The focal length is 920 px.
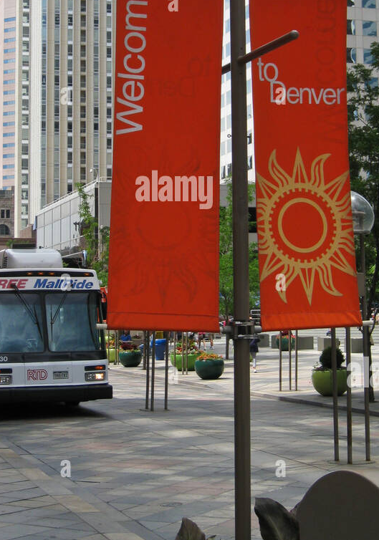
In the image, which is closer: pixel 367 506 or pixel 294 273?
pixel 367 506

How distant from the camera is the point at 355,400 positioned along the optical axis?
22.2 m

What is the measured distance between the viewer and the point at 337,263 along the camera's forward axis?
17.4ft

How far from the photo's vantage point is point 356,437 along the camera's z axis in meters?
15.3

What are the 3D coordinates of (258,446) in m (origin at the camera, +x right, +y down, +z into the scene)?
(1.07, 2.70, 14.28)

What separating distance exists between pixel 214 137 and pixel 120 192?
0.62 m

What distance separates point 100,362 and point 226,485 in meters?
8.09

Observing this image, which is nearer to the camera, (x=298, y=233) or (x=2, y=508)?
(x=298, y=233)

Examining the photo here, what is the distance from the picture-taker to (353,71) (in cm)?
2184

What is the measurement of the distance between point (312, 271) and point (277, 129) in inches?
32.5

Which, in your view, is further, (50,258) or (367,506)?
(50,258)

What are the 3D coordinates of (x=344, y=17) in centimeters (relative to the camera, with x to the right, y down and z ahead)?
(89, -145, 523)

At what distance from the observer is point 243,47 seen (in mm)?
5078

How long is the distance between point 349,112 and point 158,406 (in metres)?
8.11

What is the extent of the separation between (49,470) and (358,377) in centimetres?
1531

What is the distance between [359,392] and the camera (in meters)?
25.4

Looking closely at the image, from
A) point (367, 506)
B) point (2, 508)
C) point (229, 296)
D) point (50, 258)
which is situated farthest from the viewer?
point (229, 296)

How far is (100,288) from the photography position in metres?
19.0

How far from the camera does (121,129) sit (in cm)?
489

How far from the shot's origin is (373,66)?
21887 mm

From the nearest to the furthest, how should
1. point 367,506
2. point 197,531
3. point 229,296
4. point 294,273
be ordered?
point 367,506 < point 197,531 < point 294,273 < point 229,296

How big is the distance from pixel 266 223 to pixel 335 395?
7282 millimetres

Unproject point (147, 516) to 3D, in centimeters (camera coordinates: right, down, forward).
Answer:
(-40, 235, 891)
